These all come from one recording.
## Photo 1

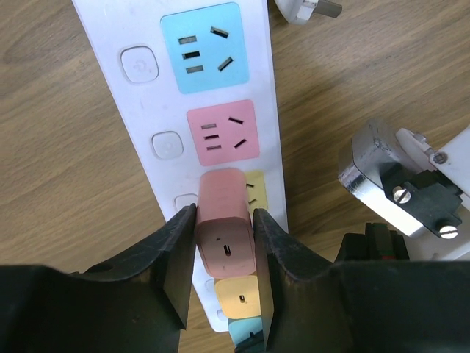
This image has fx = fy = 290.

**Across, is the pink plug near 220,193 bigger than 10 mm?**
Yes

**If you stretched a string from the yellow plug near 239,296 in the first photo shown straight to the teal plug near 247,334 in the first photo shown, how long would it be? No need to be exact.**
39 mm

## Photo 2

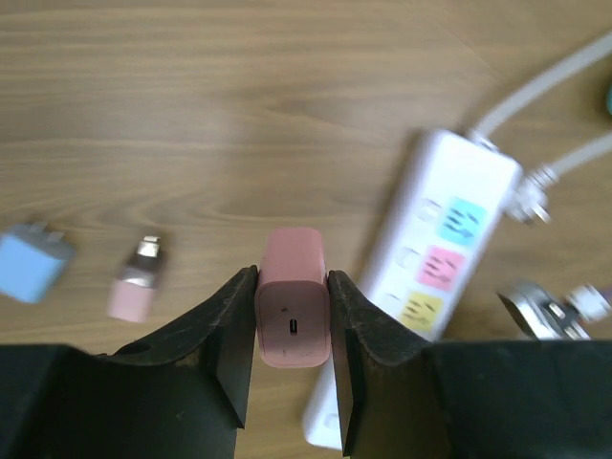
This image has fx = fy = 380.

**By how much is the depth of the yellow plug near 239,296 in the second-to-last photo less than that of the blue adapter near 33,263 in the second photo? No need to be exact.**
97 mm

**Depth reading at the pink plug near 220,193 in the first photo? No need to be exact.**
146 mm

